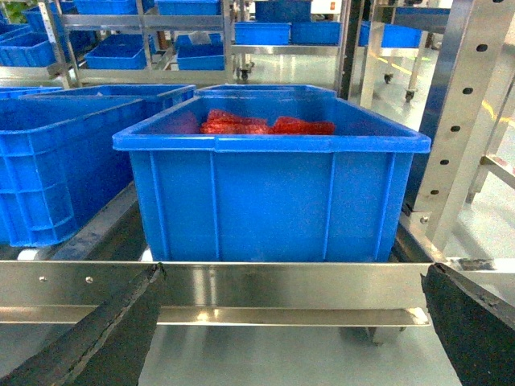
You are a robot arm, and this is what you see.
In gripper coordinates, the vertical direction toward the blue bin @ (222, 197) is down.
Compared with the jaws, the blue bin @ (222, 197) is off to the left.
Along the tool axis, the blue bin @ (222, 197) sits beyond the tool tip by 244 millimetres.
